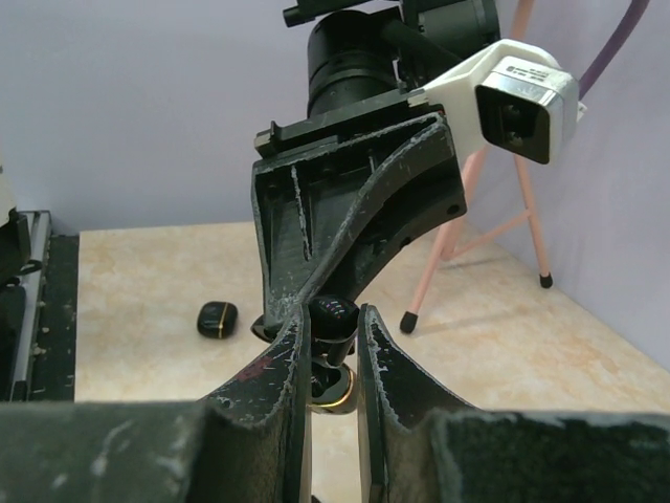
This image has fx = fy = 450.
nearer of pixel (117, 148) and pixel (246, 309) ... Pixel (246, 309)
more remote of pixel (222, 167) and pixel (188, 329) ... Pixel (222, 167)
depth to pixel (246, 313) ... 57.5 cm
